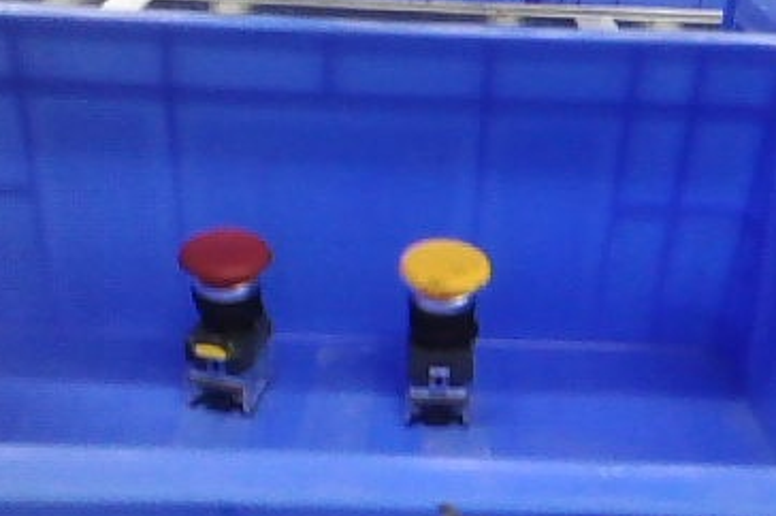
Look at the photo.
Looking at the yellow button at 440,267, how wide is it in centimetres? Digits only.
3.6

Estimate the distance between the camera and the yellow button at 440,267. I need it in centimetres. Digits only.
42.4

